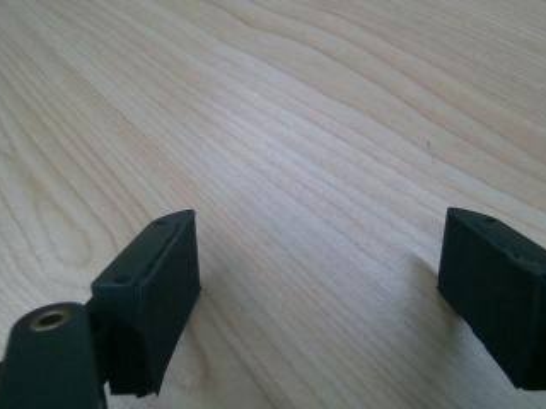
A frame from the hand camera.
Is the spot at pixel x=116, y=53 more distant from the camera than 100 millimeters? yes
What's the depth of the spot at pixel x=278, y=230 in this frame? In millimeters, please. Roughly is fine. approximately 113 millimeters
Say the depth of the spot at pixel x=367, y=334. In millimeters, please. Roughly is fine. approximately 96 millimeters
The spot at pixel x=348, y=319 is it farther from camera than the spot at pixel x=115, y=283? yes
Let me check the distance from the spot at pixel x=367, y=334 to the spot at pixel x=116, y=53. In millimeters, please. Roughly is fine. approximately 147 millimeters
